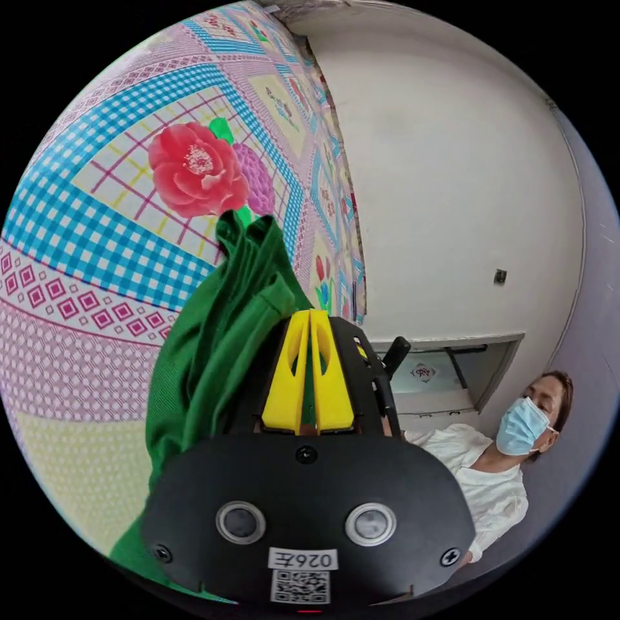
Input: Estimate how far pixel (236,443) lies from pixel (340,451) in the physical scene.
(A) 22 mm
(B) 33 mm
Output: B
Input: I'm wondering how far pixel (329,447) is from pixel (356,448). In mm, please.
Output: 9 mm
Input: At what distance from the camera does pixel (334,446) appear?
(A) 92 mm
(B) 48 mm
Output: B
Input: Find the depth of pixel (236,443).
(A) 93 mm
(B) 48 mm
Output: B
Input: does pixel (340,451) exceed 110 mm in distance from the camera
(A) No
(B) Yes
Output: A
